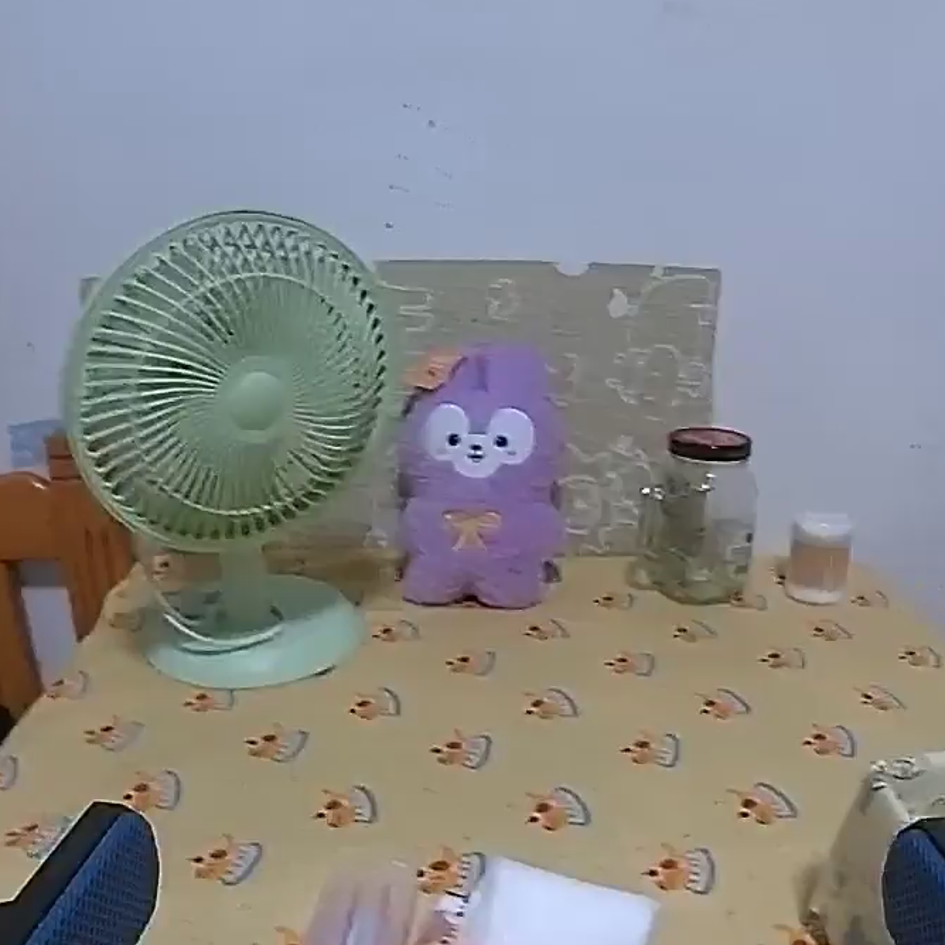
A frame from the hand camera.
Q1. If the two objects were slid sideways until they lined up along the camera's line of sight, which would be blocked from view, the purple plush bunny or the green fan?
A1. the purple plush bunny

Q2. In a depth image where larger numbers mean farther from the camera, which would have the larger value, the green fan or the purple plush bunny?
A2. the purple plush bunny

Q3. Pick the item nearer the photo's right edge: the purple plush bunny or the green fan?
A3. the purple plush bunny

Q4. If I'm facing the camera, should I look to my right or left of the purple plush bunny to find the green fan?
A4. right

